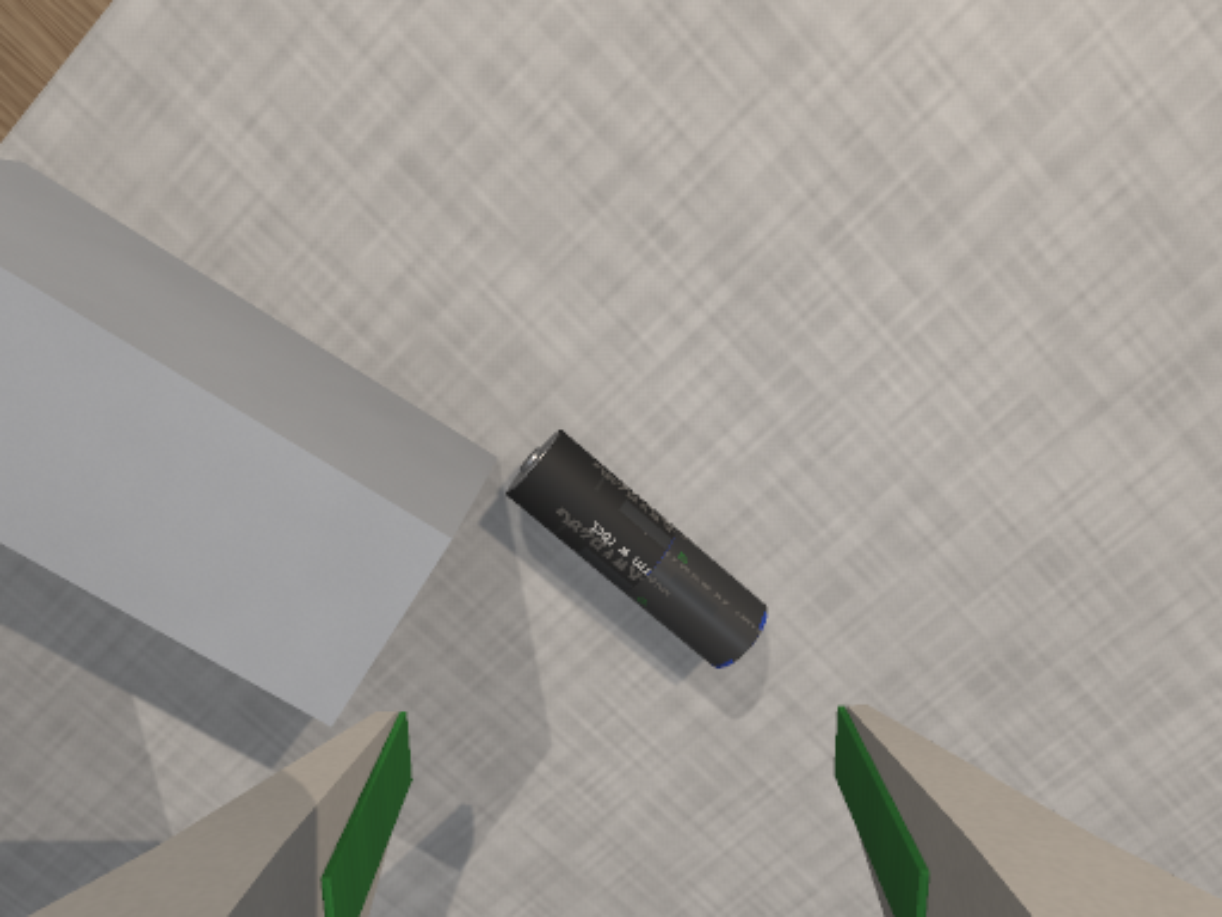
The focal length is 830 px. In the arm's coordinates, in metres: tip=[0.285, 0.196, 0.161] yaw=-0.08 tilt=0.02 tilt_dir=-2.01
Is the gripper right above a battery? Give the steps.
Battery: at (638, 550)
Going straight down, the gripper lands at: (621, 507)
Gap right in the image ≈ 0.004 m
Gap up in the image ≈ -0.010 m
Image right, in the arm's axes = (cos(yaw), sin(yaw)) = (cos(-0.08), sin(-0.08)) = (0.997, -0.080)
Image up, in the arm's axes = (-sin(yaw), cos(yaw)) = (0.080, 0.997)
Move = gap right × image right + gap up × image up = 0.004 × (0.997, -0.080) + (-0.010) × (0.080, 0.997) = (0.003, -0.010) m
Goal = tip + move = (0.285, 0.196) + (0.003, -0.010) = (0.288, 0.186) m
Length of the move = √(0.003² + (-0.010)²) = 0.010 m
Lined up (within 0.02 m)? 0.010 < 0.02, so yes
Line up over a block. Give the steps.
Block: at (208, 457)
Going straight down, the gripper lands at: (621, 507)
Gap right in the image ≈ -0.076 m
Gap up in the image ≈ 0.025 m
Image right, in the arm's axes = (cos(yaw), sin(yaw)) = (cos(-0.08), sin(-0.08)) = (0.997, -0.080)
Image up, in the arm's axes = (-sin(yaw), cos(yaw)) = (0.080, 0.997)
Move = gap right × image right + gap up × image up = -0.076 × (0.997, -0.080) + 0.025 × (0.080, 0.997) = (-0.074, 0.031) m
Goal = tip + move = (0.285, 0.196) + (-0.074, 0.031) = (0.211, 0.227) m
Length of the move = √((-0.074)² + 0.031²) = 0.080 m
Lined up before the move (within 0.02 m)? 0.080 ≥ 0.02, so no
